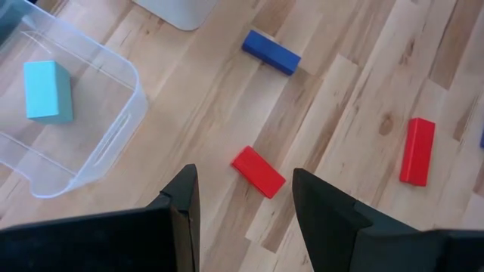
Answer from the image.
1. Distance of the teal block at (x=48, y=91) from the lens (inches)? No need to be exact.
Approx. 10 inches.
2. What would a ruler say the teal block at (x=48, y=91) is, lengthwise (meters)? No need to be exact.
Approx. 0.07 meters.
